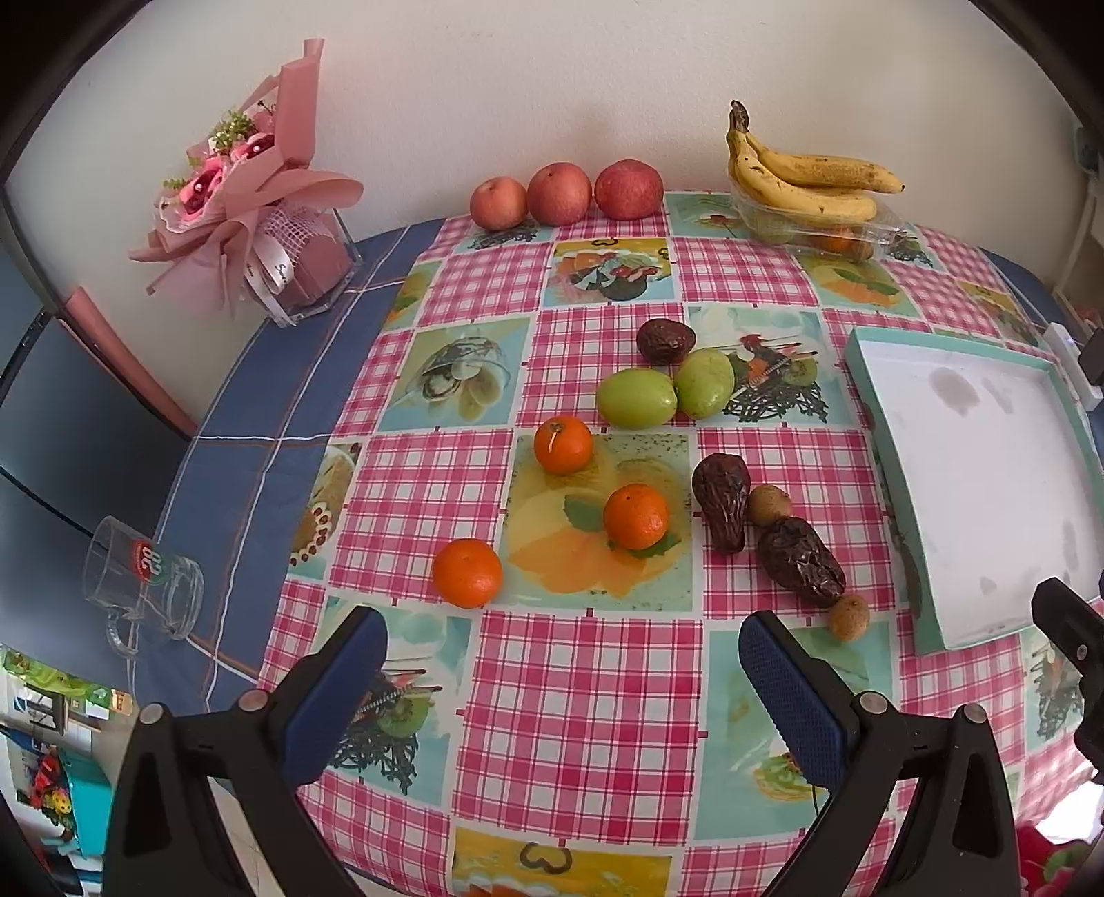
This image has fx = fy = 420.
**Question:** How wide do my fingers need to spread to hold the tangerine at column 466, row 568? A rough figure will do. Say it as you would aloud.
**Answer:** Four centimetres.

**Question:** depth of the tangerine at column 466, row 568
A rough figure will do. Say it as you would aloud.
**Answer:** Twenty-two centimetres.

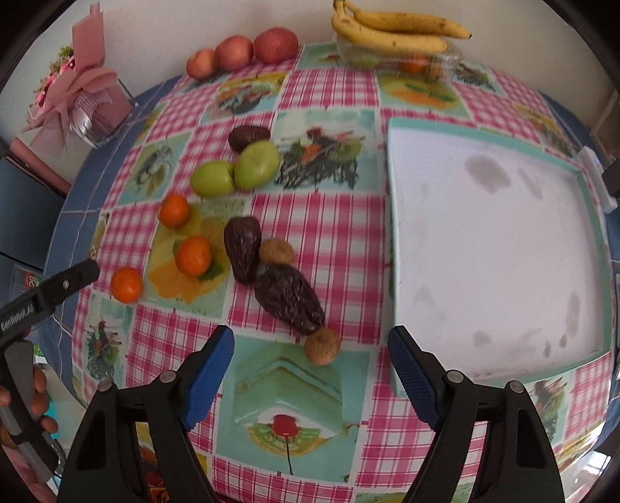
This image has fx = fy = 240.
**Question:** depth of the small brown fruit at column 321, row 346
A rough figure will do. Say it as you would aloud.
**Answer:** Fifteen centimetres.

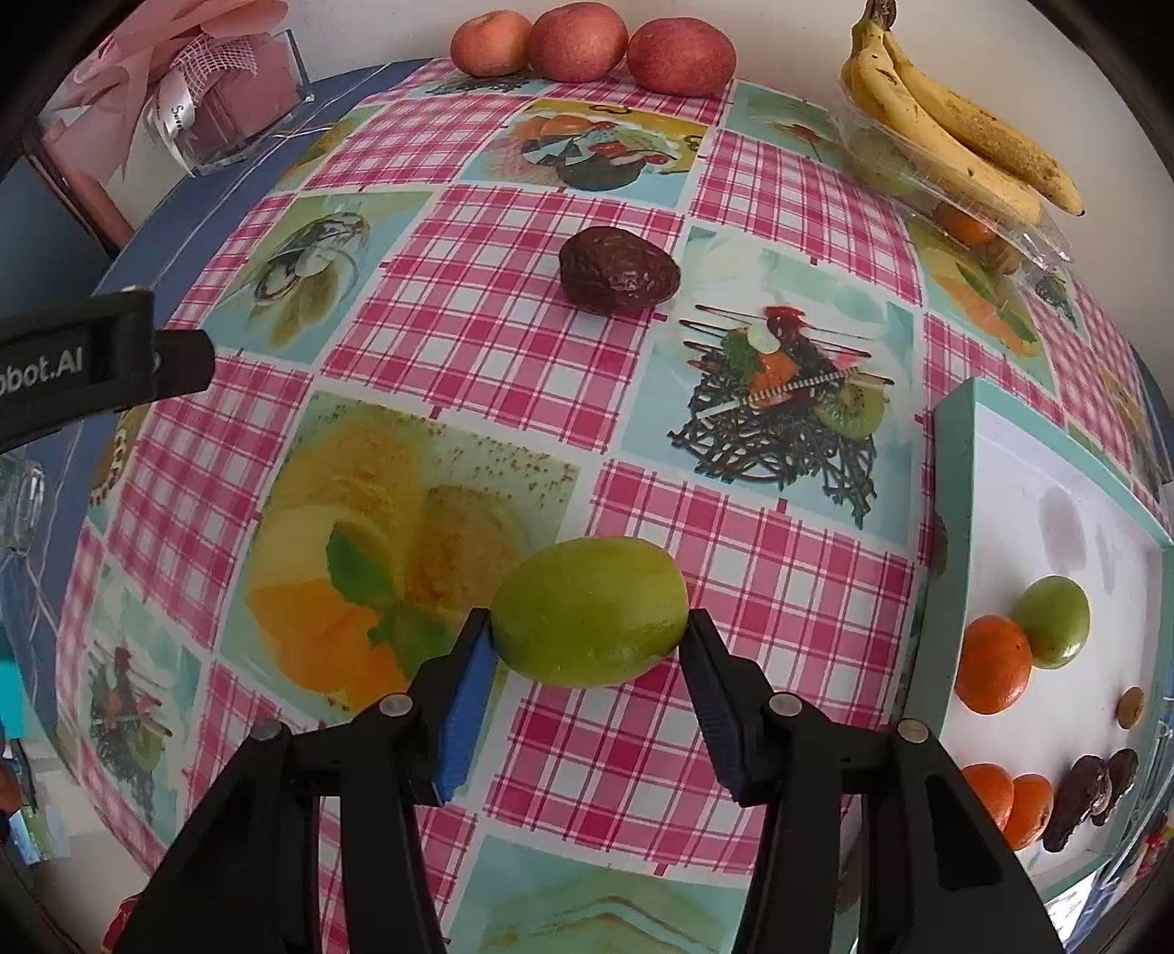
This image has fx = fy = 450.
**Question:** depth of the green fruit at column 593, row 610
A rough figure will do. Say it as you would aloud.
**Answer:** Ten centimetres.

